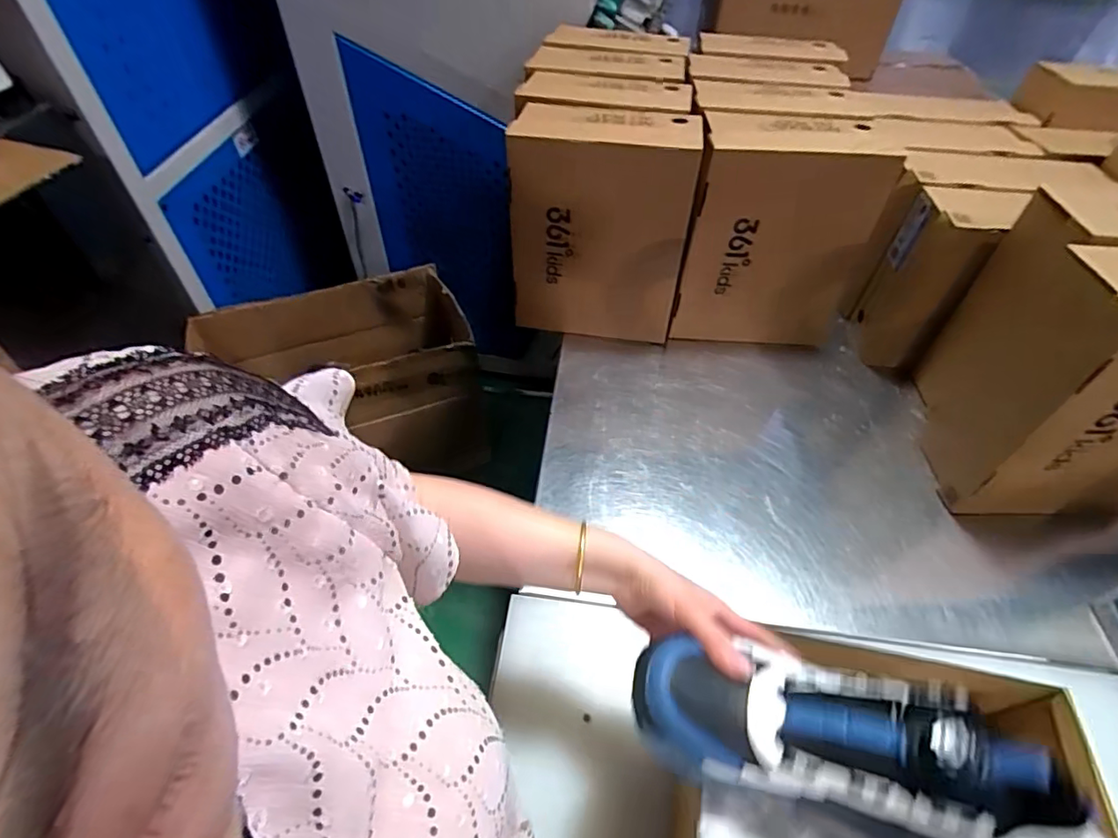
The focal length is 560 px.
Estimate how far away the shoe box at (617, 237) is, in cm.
84.5
